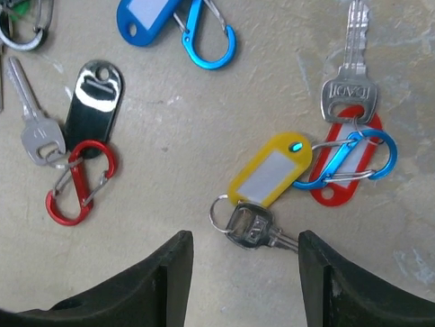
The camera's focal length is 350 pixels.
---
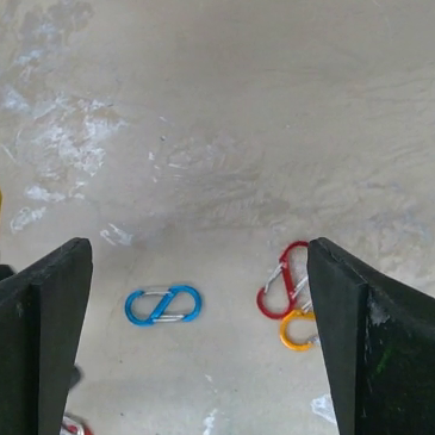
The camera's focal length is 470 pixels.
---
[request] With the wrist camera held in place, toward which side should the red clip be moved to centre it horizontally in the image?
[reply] left
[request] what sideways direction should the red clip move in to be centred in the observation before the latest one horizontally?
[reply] right
